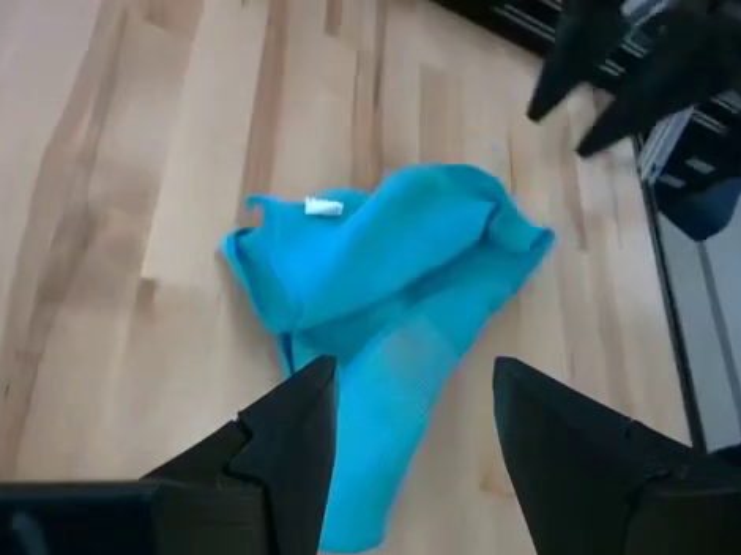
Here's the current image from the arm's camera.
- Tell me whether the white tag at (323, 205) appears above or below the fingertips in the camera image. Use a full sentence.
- The white tag at (323, 205) appears above the fingertips in the camera image.
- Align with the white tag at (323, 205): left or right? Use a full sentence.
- Relative to my fingers, the white tag at (323, 205) is on my left.
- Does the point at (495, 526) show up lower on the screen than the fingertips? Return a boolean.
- True.
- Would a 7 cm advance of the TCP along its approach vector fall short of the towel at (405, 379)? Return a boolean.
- true
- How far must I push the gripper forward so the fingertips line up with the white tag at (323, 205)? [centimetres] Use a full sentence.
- The forward distance from the fingertips along the gripper's axis to the white tag at (323, 205) is 21.3 cm.
